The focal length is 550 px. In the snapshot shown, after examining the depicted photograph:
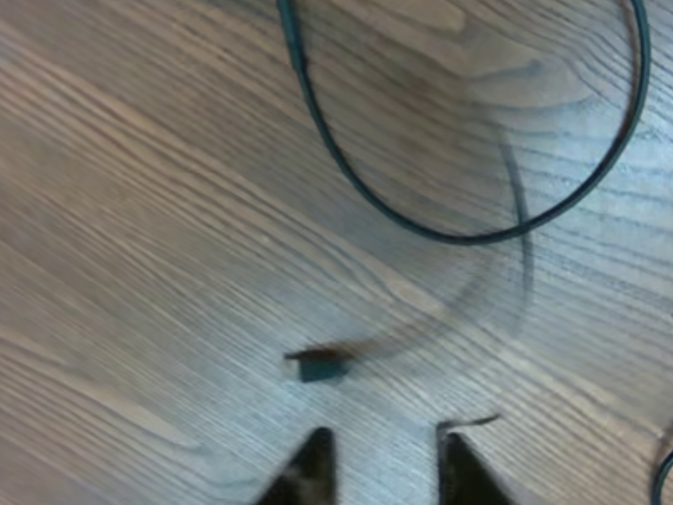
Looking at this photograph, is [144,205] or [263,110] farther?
[144,205]

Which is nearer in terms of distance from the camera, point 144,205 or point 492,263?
point 492,263

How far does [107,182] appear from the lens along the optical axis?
0.316m

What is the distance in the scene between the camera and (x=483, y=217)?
0.883 feet

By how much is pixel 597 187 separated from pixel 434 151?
0.262 feet

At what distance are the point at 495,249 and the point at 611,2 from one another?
0.123 m

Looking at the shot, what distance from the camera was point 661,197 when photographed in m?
0.245

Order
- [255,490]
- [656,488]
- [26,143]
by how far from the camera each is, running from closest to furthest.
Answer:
[656,488], [26,143], [255,490]

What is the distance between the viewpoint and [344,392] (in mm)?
313

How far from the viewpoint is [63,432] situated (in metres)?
0.371

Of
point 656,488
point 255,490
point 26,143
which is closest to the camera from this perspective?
point 656,488

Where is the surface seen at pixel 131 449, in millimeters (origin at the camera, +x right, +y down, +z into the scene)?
(-129, 126, 362)

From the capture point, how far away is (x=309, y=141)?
282mm

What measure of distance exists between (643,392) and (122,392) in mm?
301

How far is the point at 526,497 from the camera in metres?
0.302

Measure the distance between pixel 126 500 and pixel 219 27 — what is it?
0.989 feet

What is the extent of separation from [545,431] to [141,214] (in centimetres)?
25.2

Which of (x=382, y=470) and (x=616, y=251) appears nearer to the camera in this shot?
(x=616, y=251)

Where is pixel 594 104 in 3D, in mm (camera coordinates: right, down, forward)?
(119, -68, 244)

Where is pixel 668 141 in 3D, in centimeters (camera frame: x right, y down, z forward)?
(15.3, -5.1, 23.9)

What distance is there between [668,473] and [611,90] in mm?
204

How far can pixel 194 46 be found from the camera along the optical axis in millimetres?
284

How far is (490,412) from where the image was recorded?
29.4cm
